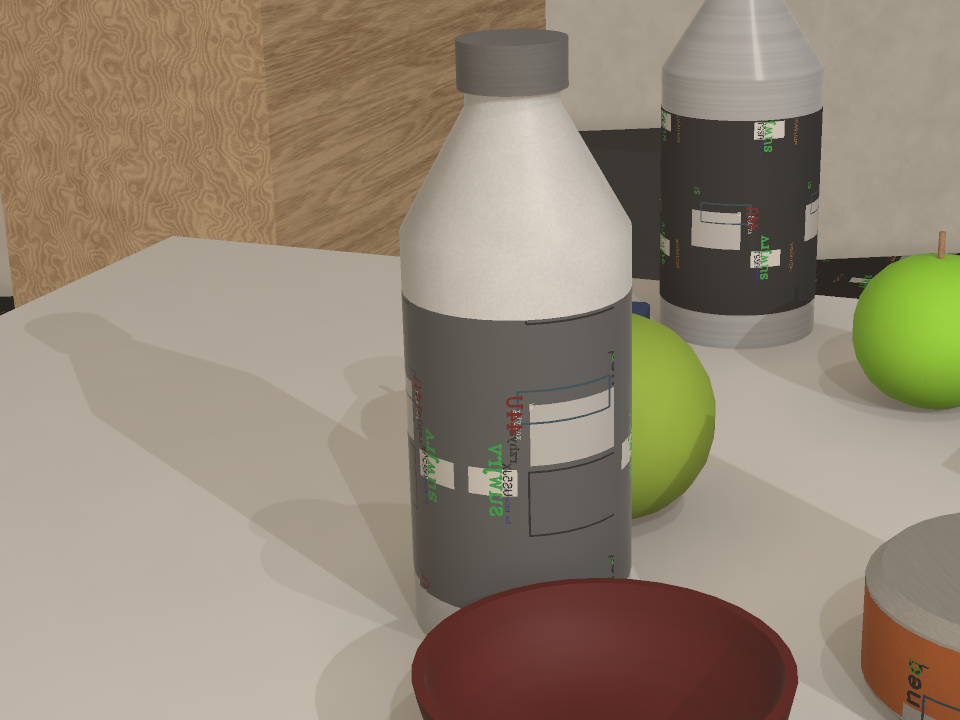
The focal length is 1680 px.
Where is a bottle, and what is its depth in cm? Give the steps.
Position in the image: (516, 340)
Opposite edges: (507, 29), (528, 584)
Size in pixels = √((528 − 507)² + (584 − 29)²) = 555 px
True size ≈ 15.0 cm
Depth = focal length × true size ÷ size in pixels = 1680 × 15.0 ÷ 555 = 45.4 cm
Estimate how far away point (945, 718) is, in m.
0.417
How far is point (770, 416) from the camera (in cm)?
64.1
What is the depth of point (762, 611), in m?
0.495
